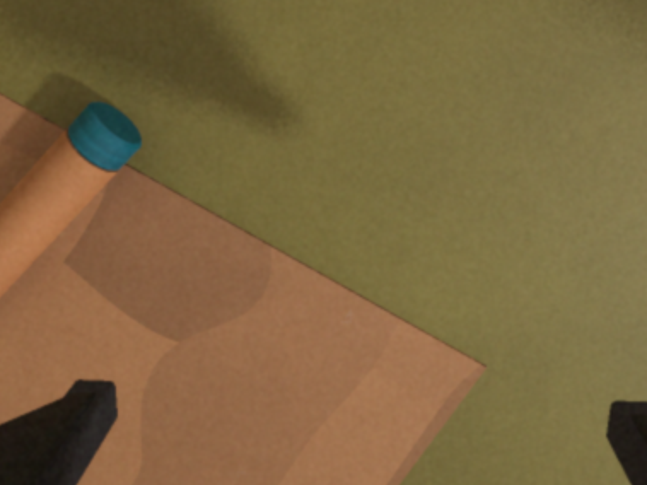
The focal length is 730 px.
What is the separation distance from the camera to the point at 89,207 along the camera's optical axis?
8.52 inches

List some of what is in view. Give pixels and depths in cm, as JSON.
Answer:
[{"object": "marker", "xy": [23, 226], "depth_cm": 20.1}]

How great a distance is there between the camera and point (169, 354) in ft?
0.76

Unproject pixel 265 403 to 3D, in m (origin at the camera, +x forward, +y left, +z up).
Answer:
(0.235, 0.018, -0.051)

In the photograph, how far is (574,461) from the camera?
0.23 m

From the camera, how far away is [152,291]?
22.4 centimetres

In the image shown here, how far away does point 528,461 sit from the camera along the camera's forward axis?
0.23 metres

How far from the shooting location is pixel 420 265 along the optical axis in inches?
8.47

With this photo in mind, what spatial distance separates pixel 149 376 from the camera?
0.23m

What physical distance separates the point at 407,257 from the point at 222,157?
61 millimetres

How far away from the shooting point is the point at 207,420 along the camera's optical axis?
9.40 inches

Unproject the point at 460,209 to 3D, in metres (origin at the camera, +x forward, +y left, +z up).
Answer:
(0.208, -0.039, 0.010)
